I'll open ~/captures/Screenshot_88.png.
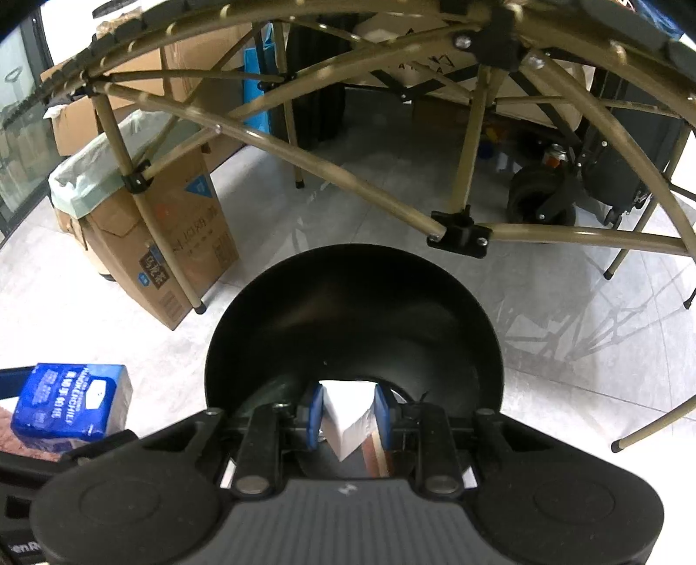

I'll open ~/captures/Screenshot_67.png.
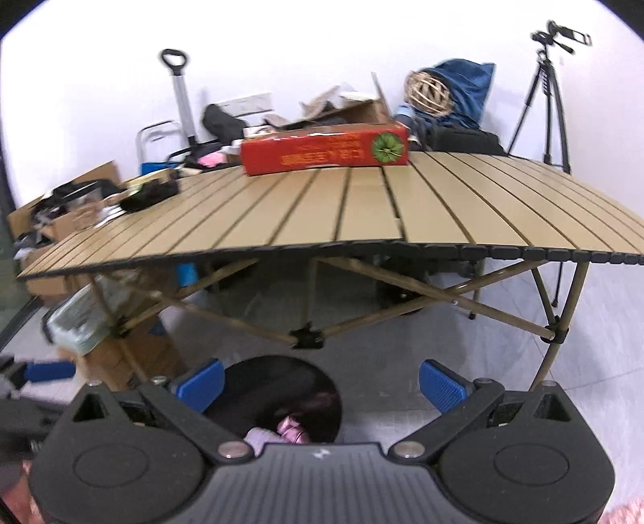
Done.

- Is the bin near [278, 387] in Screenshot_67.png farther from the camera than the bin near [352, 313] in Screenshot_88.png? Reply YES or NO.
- YES
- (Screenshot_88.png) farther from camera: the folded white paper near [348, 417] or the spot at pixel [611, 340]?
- the spot at pixel [611, 340]
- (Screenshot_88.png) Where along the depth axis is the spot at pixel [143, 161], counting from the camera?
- 34 centimetres
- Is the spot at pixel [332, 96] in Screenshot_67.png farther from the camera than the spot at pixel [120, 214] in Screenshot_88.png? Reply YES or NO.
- YES
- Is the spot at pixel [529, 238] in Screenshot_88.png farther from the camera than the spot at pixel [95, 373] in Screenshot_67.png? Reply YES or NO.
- NO
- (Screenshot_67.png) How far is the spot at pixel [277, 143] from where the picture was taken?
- 52 centimetres
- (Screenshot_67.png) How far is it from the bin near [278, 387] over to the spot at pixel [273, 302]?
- 58 centimetres
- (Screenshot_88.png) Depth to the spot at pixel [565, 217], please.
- 57 centimetres
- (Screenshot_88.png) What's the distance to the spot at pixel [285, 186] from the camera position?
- 80 centimetres
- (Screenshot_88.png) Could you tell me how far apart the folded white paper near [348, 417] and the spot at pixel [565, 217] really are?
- 70 centimetres
